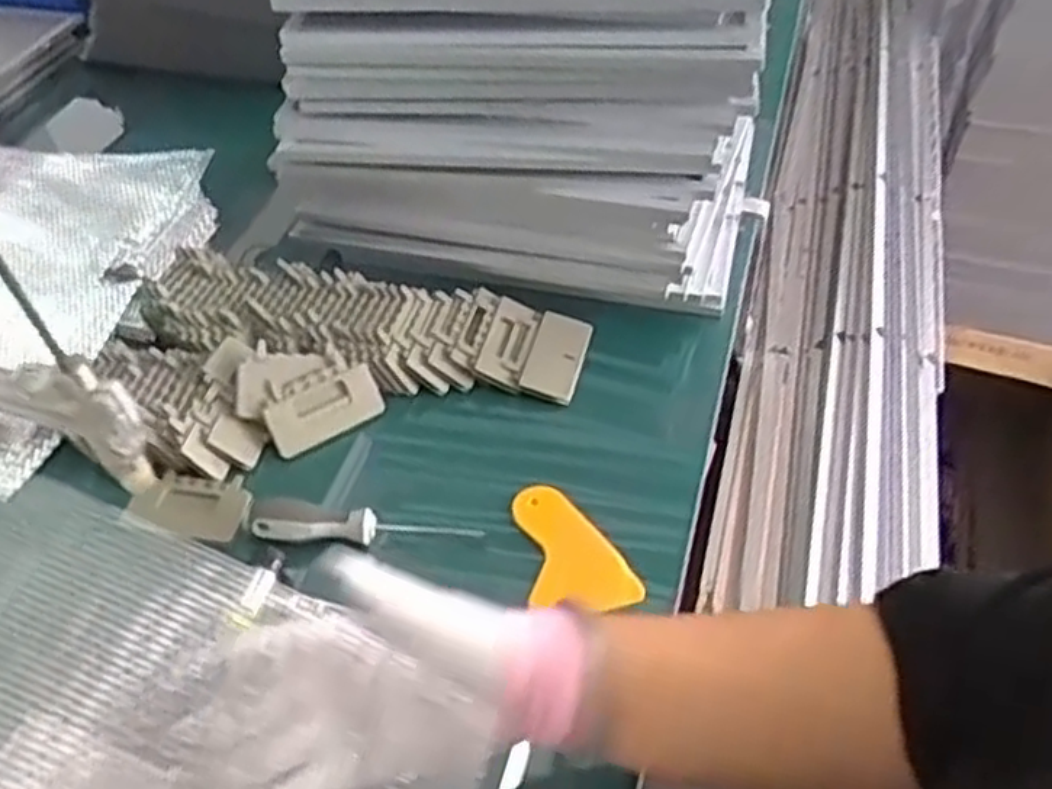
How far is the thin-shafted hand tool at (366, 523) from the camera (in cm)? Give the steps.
Opposite edges: (248, 514), (482, 538)
Physical size parallel to the image plane ~ 15.9 cm
Apparent size = sqrt((482 - 248)**2 + (538 - 514)**2) = 235 px
Focal length ~ 950 px
Depth = focal length * physical size / apparent size = 950 * 15.9 / 235 = 64.3 cm
